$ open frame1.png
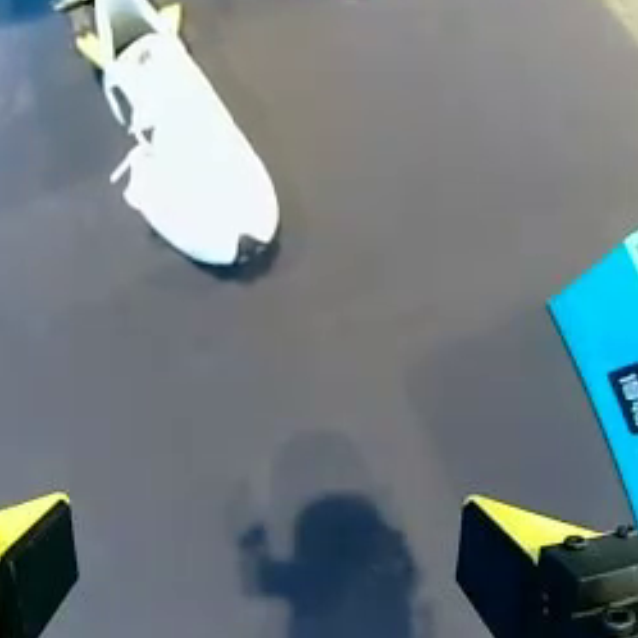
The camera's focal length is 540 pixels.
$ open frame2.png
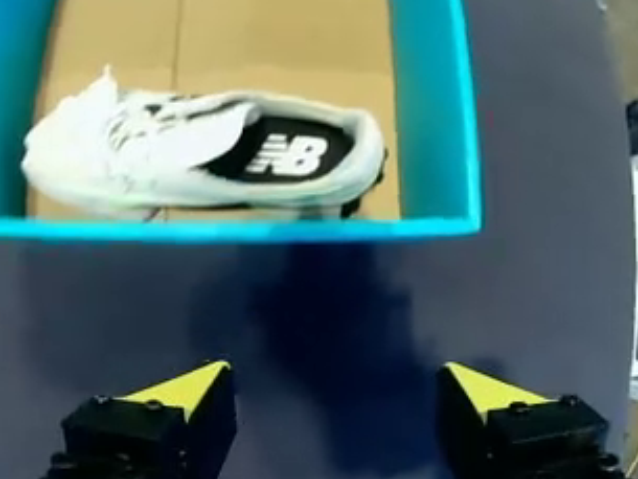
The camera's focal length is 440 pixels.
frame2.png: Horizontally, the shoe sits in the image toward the left.
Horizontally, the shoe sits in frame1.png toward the left.
